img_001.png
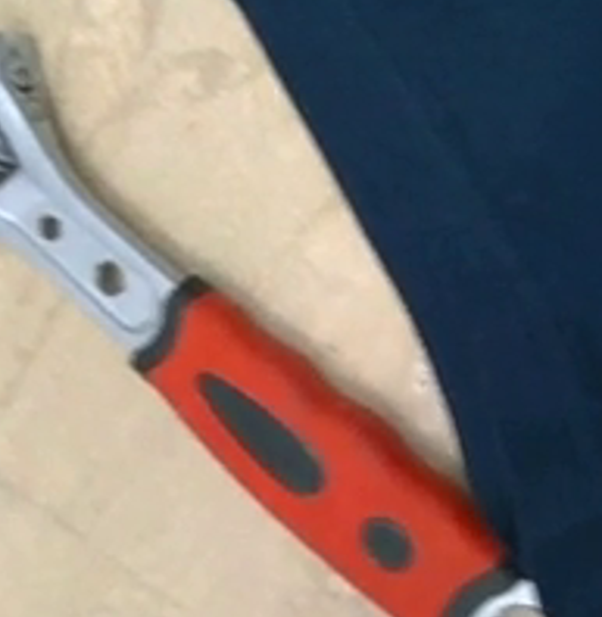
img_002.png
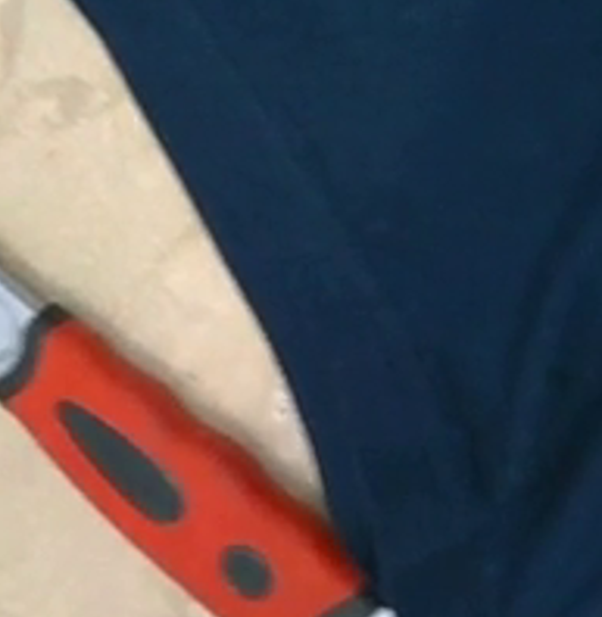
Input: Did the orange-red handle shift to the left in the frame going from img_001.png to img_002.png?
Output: Yes
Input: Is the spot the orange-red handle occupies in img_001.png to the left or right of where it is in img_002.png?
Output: Right
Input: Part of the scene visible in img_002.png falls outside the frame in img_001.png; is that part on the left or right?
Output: Right
